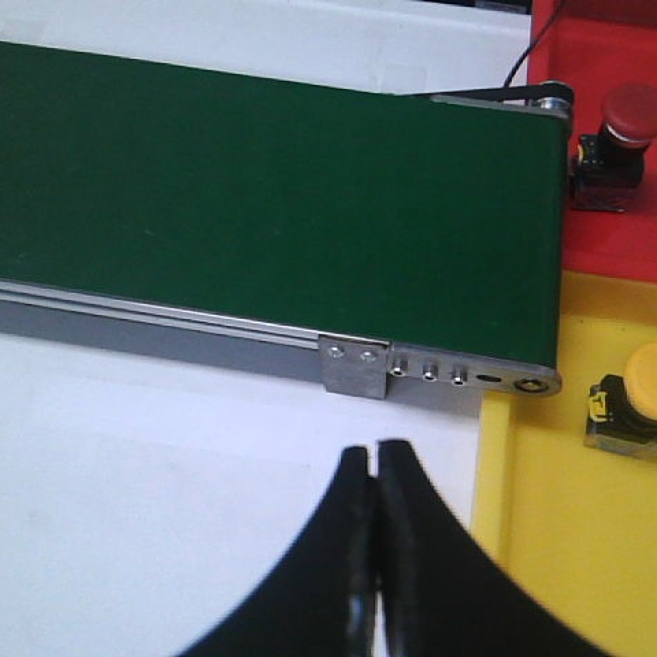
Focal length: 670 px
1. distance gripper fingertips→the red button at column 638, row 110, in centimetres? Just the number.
31.6
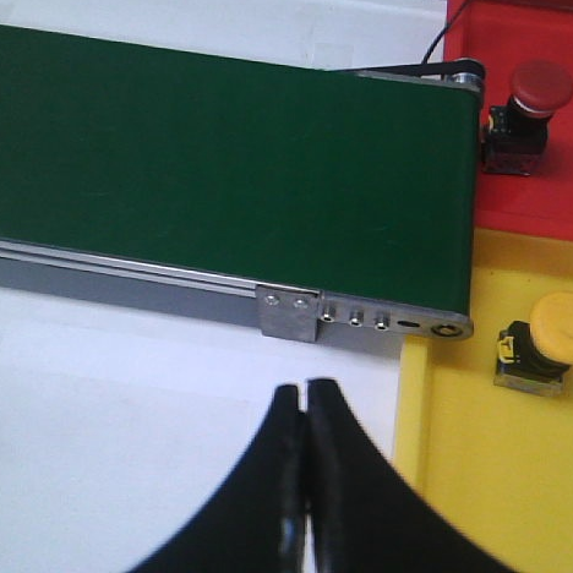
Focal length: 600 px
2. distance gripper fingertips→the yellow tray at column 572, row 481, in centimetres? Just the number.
27.6
